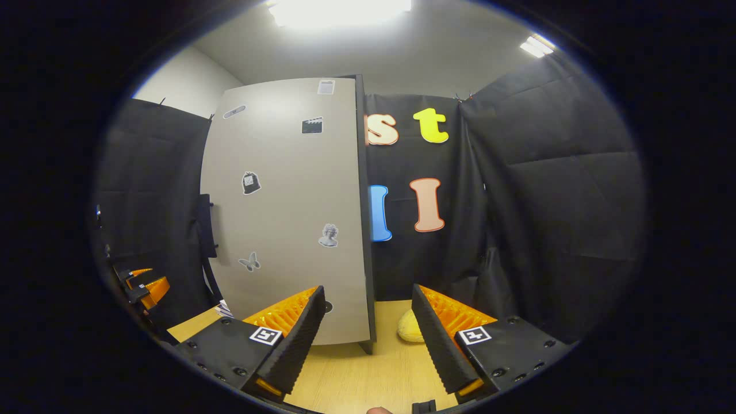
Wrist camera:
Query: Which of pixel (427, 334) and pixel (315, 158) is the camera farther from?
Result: That's pixel (315, 158).
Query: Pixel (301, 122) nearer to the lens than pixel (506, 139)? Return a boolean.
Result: true
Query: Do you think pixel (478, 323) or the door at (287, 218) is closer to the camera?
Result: That's pixel (478, 323).
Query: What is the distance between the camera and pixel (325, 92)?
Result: It's about 13.2 inches away.
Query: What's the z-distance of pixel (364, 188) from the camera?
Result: It's 14.1 inches away.
